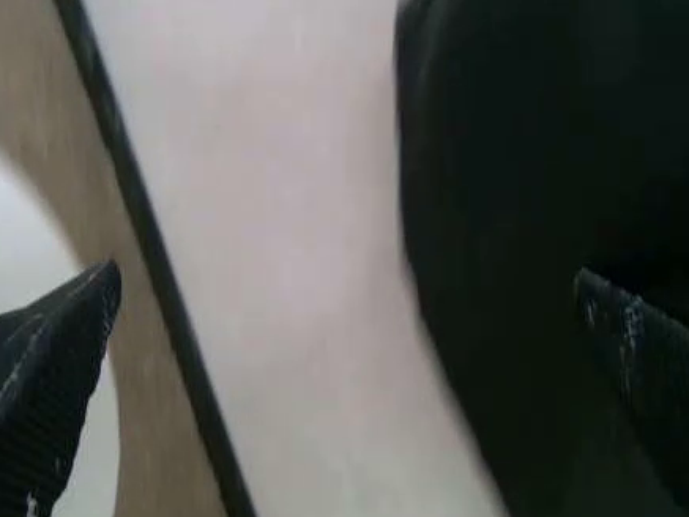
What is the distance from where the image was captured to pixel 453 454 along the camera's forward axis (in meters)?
0.266

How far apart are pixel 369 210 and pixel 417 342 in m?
0.056

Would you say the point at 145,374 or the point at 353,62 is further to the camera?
the point at 145,374

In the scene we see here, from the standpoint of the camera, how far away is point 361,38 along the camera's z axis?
24.3 centimetres

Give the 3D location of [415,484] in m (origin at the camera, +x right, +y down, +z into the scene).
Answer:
(0.039, 0.095, 0.292)

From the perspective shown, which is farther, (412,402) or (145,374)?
(145,374)

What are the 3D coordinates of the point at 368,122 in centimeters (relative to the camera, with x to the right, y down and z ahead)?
(1.1, -5.0, 25.3)

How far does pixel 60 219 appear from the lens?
491 millimetres

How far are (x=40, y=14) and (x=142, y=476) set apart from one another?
390mm

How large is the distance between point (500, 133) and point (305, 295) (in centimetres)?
19.2

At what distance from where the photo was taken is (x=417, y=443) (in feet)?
0.926

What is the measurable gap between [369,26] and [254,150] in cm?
12.1

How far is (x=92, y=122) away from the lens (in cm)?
53.0

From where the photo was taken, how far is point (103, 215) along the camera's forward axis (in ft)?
1.692

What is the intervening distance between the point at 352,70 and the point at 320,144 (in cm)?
4.1

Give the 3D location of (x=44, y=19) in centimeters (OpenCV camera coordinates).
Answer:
(-33.0, -19.8, 52.9)

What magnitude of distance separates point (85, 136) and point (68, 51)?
0.078 metres

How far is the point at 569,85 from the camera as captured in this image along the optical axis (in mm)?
140

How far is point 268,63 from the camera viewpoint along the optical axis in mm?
299

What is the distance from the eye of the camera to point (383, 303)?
275mm
